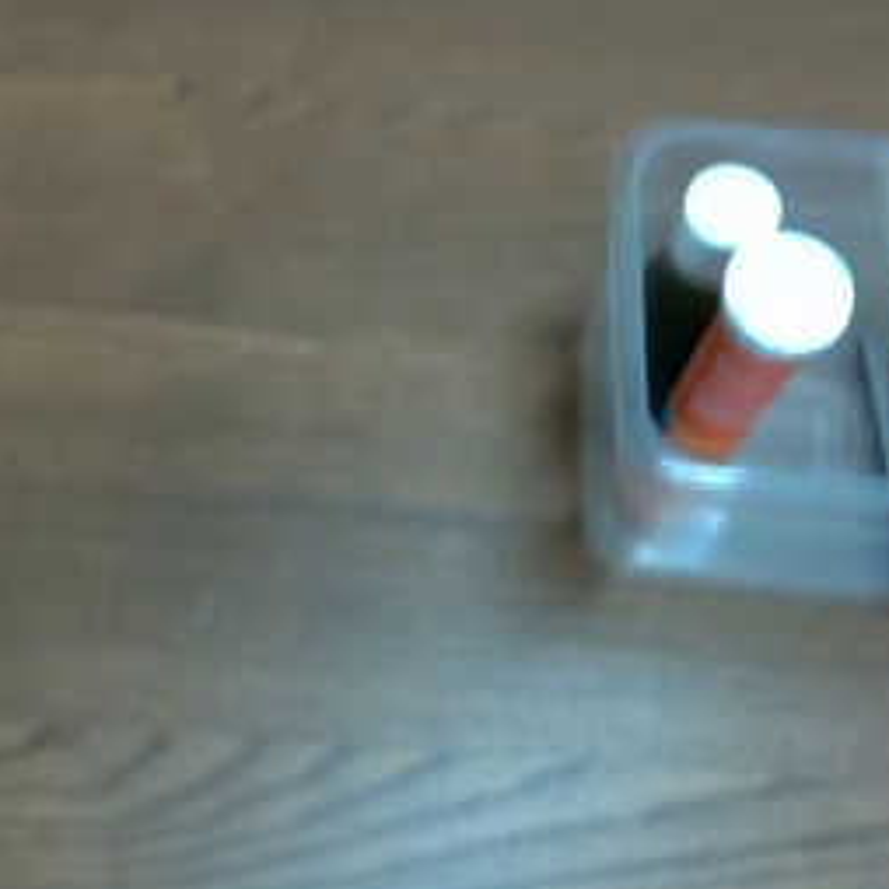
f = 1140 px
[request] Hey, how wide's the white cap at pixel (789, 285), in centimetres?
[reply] Approximately 3 centimetres
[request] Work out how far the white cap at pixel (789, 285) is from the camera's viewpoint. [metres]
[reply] Approximately 0.30 metres
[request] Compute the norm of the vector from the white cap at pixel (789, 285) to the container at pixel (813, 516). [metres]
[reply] Approximately 0.09 metres
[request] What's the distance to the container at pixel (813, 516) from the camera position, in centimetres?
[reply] Approximately 35 centimetres
